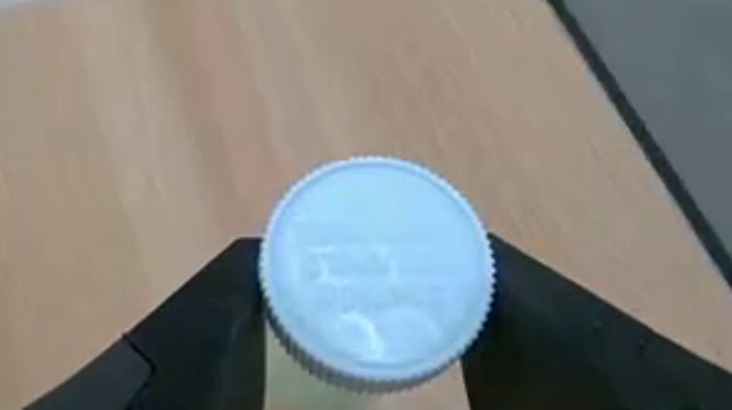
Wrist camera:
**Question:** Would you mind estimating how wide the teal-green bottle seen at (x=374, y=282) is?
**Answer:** ~2.5 cm

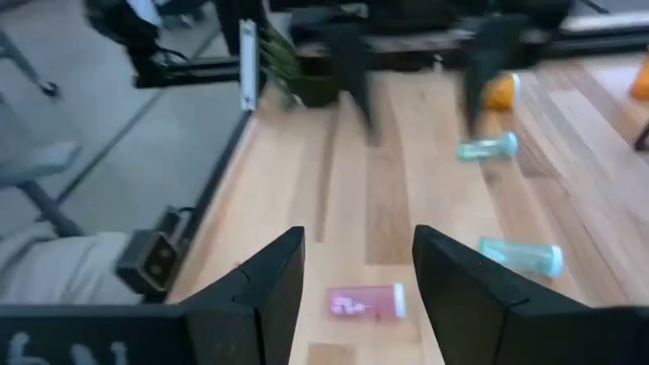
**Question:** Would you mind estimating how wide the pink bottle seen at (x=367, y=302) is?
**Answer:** ~2.7 cm

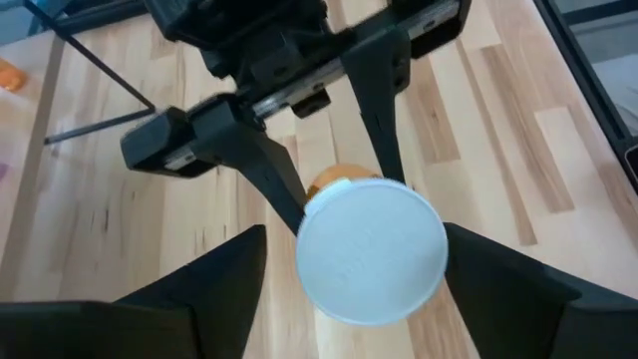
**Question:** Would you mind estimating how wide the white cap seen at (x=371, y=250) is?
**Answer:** ~4.4 cm

